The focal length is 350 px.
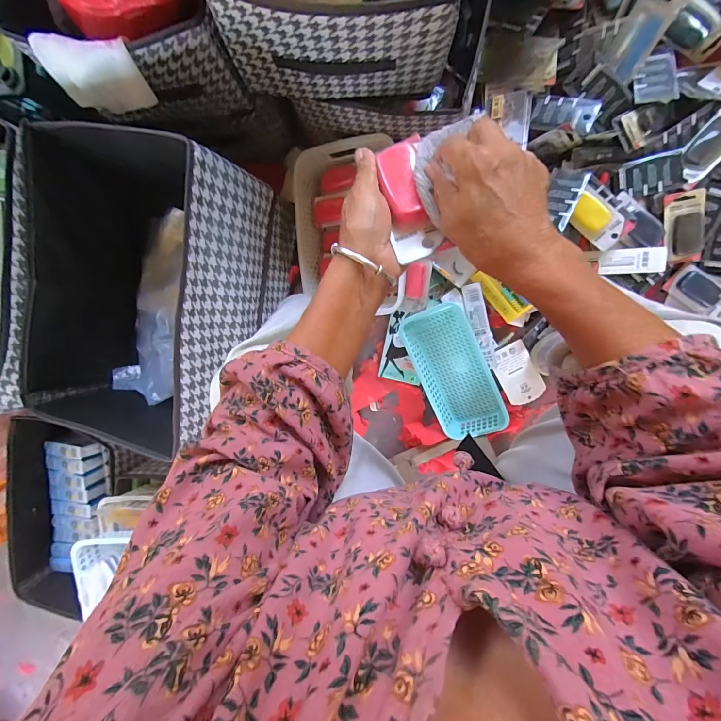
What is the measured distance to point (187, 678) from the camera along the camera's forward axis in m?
0.140

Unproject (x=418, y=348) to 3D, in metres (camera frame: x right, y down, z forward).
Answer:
(0.120, -0.025, 0.718)

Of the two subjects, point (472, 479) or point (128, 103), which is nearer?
point (472, 479)

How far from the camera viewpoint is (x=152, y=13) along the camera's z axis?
1.446 ft

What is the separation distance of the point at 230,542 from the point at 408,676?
0.112 meters

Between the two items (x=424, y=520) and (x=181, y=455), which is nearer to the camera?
(x=424, y=520)

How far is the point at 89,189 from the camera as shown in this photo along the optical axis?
22.64 inches

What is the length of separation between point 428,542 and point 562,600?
6.6 centimetres

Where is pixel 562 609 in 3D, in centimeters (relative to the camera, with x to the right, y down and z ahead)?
(9.2, 11.4, 16.0)

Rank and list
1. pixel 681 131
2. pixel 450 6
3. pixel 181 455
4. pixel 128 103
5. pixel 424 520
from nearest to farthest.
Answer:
pixel 424 520 < pixel 181 455 < pixel 450 6 < pixel 128 103 < pixel 681 131

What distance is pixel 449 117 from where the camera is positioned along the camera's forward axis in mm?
519

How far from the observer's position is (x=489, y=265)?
246 mm

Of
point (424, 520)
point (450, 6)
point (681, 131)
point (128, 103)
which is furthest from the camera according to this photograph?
point (681, 131)

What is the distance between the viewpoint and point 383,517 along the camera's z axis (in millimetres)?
248

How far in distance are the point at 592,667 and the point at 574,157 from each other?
2.232 feet

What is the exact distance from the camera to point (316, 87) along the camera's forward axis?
498mm

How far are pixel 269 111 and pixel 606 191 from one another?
586mm

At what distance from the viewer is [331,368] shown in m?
0.288

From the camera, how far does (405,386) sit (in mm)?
757

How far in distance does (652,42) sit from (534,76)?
0.165 m

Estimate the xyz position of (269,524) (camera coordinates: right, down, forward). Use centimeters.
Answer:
(-6.0, 10.8, 23.1)

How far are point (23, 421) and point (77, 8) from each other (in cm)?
78.7

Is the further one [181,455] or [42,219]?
[42,219]
